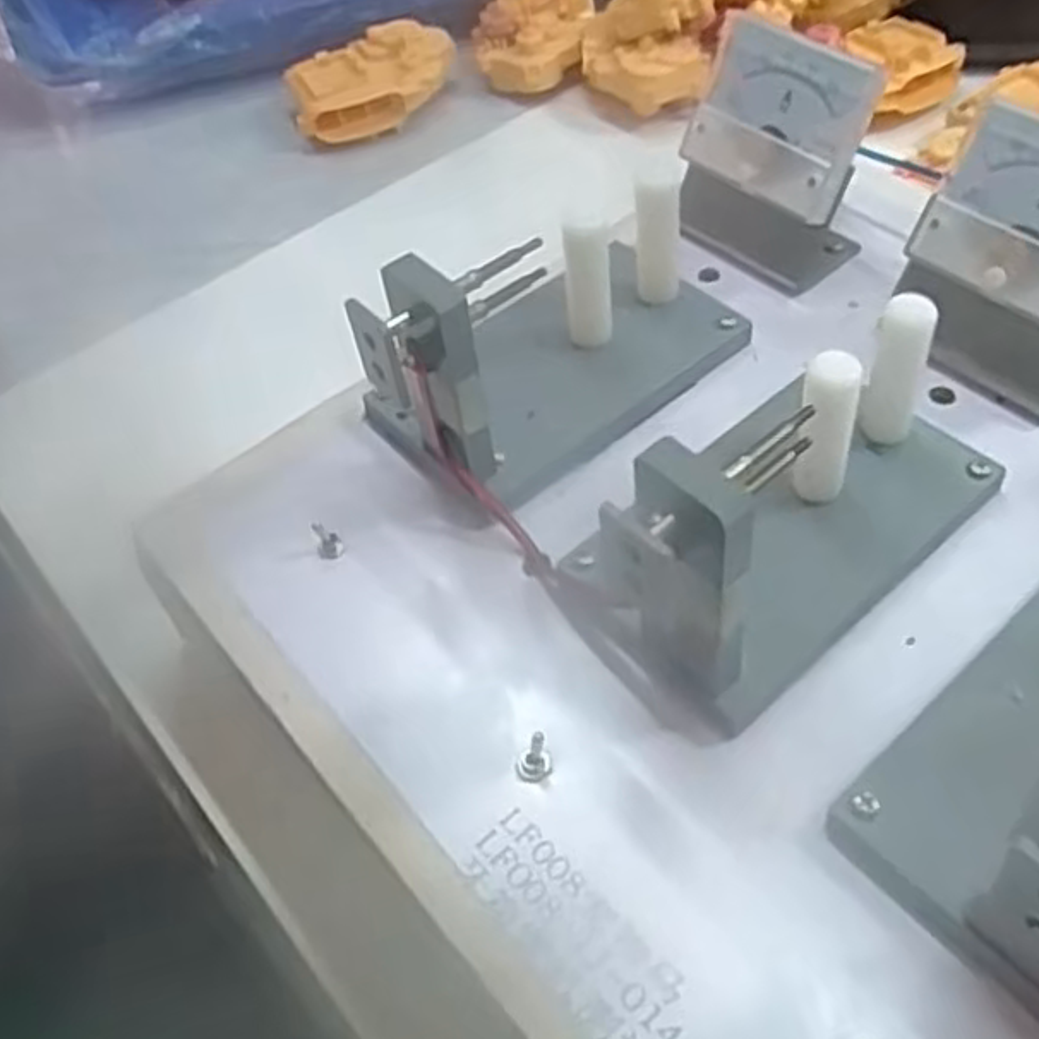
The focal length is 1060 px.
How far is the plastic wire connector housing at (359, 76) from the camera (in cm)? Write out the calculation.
Edge pixels: (295, 121), (455, 46)
Actual size ≈ 10.6 cm
Size in the image = √((455 − 295)² + (121 − 46)²) = 177 px
Depth = focal length × actual size ÷ size in the image = 1060 × 10.6 ÷ 177 = 63.5 cm
